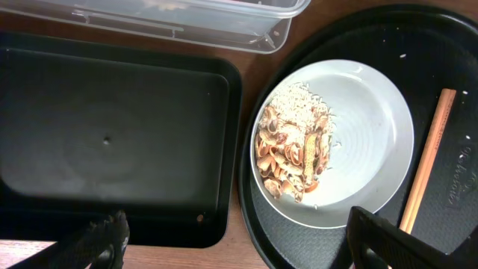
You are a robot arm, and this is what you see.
For alignment with the plate at pixel x=362, y=176, would you move the gripper left or right? Tell me briefly. right
How much more forward travel do the fingers need to be level with the plate at pixel x=362, y=176? A rough figure will do. Tell me briefly. Looks like 0.17 m.
How far off is the shallow black tray at pixel x=120, y=114 from the hand's fingertips? A rough figure will do. Tell me briefly. 0.21 m in a straight line.
